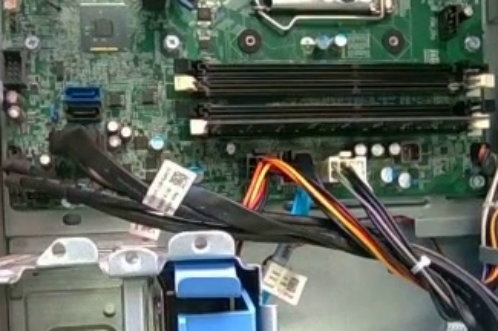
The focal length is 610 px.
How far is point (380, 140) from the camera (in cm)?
30.7
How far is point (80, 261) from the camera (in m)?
0.15
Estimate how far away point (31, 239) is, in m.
0.30
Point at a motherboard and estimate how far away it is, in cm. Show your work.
Location: (210, 14)
Edges: (0, 29), (481, 29)
Size in the image = 481 − 0 = 481 px
Real size ≈ 24.5 cm
Distance from the camera = focal length × real size ÷ size in the image = 610 × 24.5 ÷ 481 = 31.1 cm
